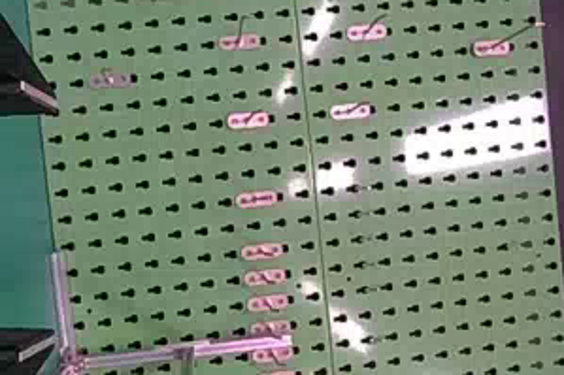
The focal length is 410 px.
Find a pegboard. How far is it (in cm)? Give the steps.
Position in the image: (397, 202)
Endpoints: (53, 216), (555, 216)
Apparent size = 555 − 53 = 502 px
Real size ≈ 99.6 cm
Depth = focal length × real size / apparent size = 410 × 99.6 / 502 = 81.3 cm
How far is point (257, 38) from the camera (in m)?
0.77
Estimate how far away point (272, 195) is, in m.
0.78
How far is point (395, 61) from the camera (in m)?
0.79
